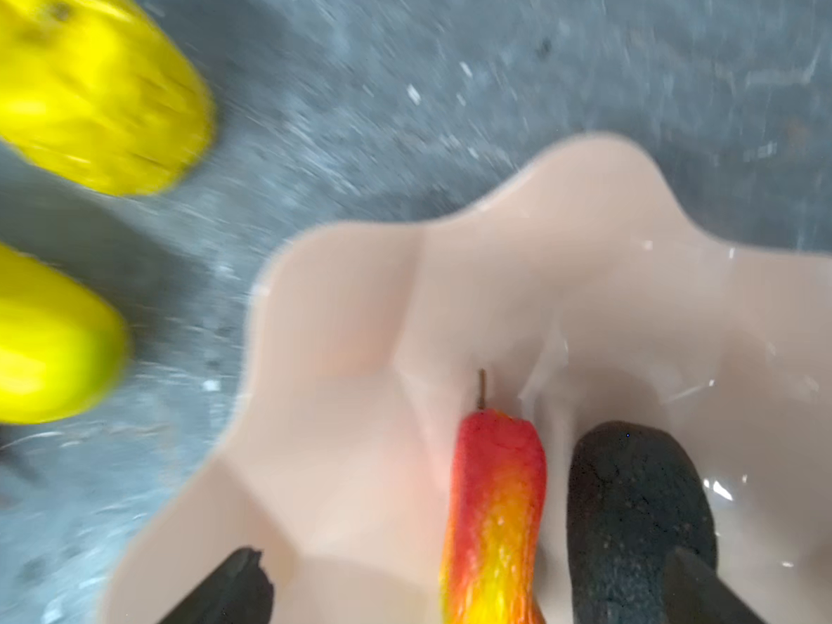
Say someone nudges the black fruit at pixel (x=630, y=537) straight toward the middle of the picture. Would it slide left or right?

left

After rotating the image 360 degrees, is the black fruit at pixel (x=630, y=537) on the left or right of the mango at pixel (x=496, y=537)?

right

